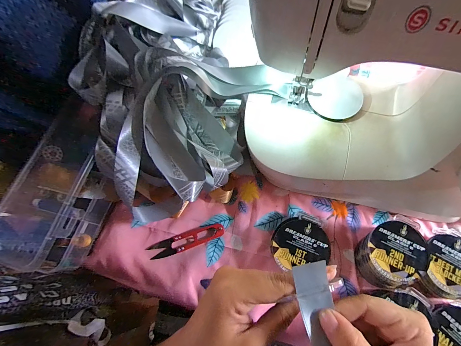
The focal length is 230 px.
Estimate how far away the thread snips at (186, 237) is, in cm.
32.7
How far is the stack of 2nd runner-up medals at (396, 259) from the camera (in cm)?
31.3
